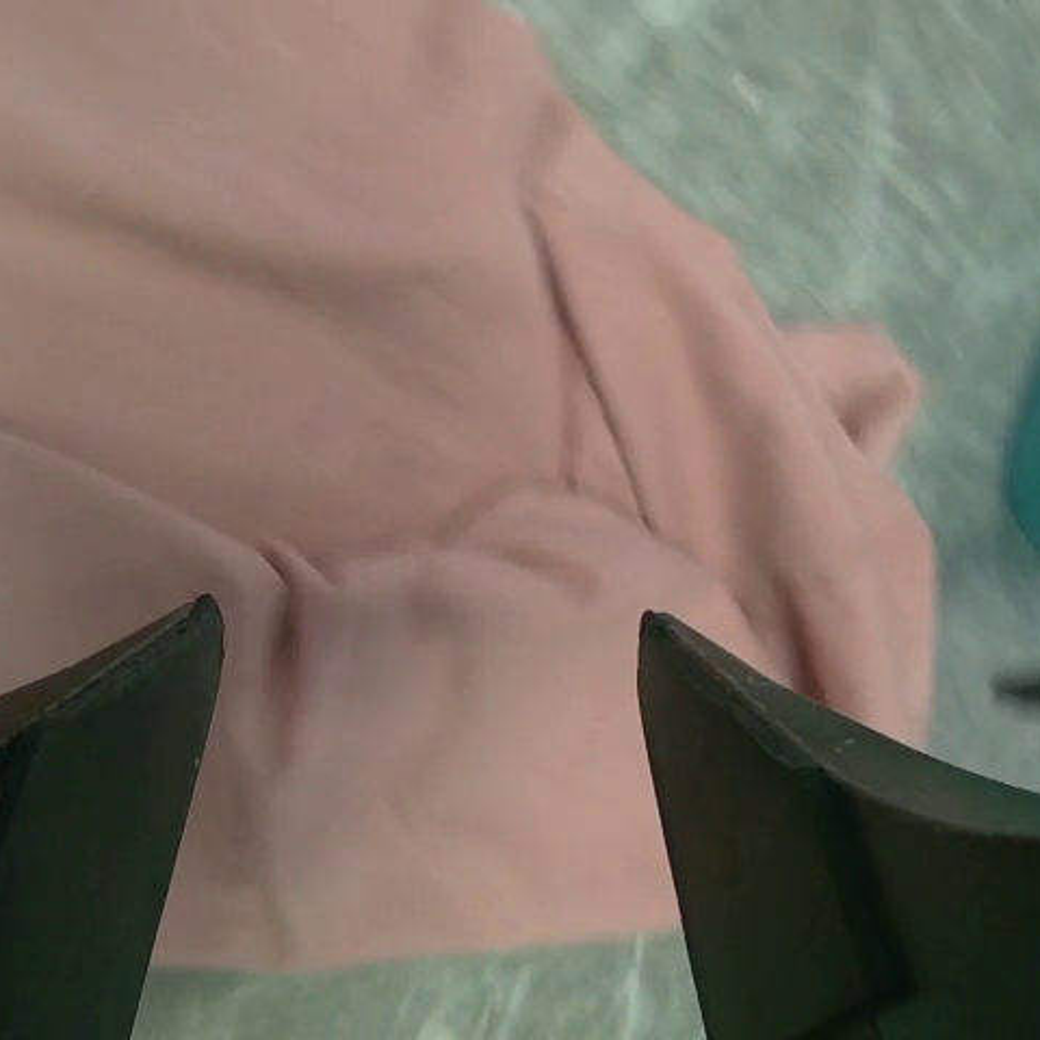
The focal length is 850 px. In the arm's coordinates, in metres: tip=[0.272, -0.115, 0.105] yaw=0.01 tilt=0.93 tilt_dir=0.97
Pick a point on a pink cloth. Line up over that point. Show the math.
Pink cloth: at (278, 308)
Spot straight below the gripper: (224, 543)
Offset right in the picture ≈ 0.016 m
Offset up in the picture ≈ 0.061 m
Picture right, in the arm's axes = (cos(yaw), sin(yaw)) = (cos(0.01), sin(0.01)) = (1.000, 0.010)
Picture up, in the arm's axes = (-sin(yaw), cos(yaw)) = (-0.010, 1.000)
Move = offset right × picture right + offset up × picture up = 0.016 × (1.000, 0.010) + 0.061 × (-0.010, 1.000) = (0.015, 0.061) m
Goal = tip + move = (0.272, -0.115) + (0.015, 0.061) = (0.287, -0.054) m
Length of the move = √(0.015² + 0.061²) = 0.063 m
Lined up already (within 0.02 m)? 0.063 ≥ 0.02, so no
